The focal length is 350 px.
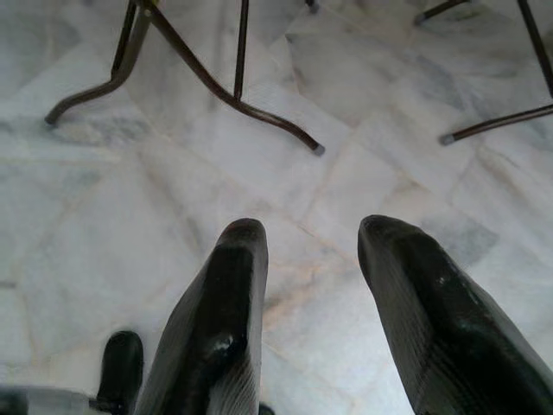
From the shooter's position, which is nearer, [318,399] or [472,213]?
[318,399]

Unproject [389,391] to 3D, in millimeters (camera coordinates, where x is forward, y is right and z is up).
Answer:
(685, 220, -364)

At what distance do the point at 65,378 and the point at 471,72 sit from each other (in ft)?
3.959

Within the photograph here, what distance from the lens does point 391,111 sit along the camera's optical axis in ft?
3.008

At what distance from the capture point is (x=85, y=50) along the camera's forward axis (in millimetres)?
906

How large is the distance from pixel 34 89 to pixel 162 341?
1034mm

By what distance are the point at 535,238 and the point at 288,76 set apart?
0.725m

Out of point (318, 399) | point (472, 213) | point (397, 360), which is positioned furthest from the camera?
point (472, 213)

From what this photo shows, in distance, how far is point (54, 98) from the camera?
0.860 meters

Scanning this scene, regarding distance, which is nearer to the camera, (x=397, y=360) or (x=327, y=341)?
(x=397, y=360)

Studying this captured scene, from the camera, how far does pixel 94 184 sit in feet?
2.594

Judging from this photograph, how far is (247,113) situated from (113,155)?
0.340 m

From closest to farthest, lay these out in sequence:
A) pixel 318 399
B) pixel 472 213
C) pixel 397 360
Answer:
pixel 397 360, pixel 318 399, pixel 472 213

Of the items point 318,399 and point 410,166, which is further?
point 410,166

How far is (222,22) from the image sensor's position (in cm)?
96.8

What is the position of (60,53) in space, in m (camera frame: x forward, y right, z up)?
(0.899, -0.551, 0.388)

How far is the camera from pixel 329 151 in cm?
86.3

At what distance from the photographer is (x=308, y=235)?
78.2 cm

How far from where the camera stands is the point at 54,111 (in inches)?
31.04

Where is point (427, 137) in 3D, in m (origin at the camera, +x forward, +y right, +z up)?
(0.901, 0.387, 0.173)

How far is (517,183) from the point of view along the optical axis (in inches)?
34.75

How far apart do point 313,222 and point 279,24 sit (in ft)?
1.921

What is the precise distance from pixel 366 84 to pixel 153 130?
56.3 centimetres
